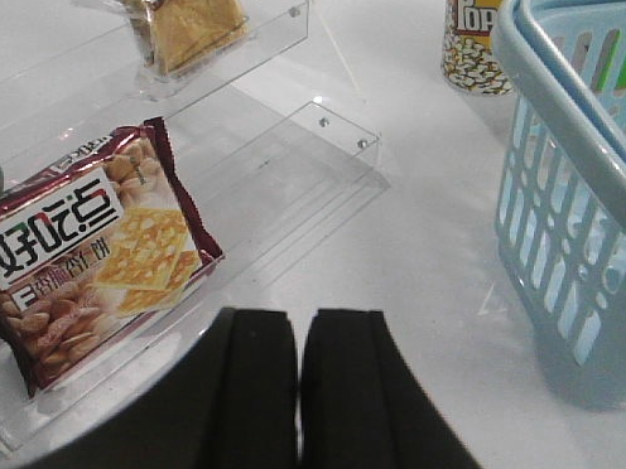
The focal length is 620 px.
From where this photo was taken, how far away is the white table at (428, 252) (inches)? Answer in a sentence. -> The white table at (428, 252) has a depth from the camera of 18.7 in.
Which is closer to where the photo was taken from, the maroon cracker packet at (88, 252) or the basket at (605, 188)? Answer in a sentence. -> Of the maroon cracker packet at (88, 252) and the basket at (605, 188), the camera is closer to the basket.
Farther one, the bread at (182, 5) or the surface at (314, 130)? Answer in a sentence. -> In this photo, of the bread at (182, 5) and the surface at (314, 130), the more distant one is the surface at (314, 130).
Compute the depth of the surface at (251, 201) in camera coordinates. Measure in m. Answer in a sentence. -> The depth of the surface at (251, 201) is 0.512 m.
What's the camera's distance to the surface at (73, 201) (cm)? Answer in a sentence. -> The camera sees the surface at (73, 201) at a depth of 34.8 cm.
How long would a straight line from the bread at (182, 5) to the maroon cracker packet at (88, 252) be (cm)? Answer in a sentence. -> The maroon cracker packet at (88, 252) lies at a distance from the bread at (182, 5) of about 18.0 cm.
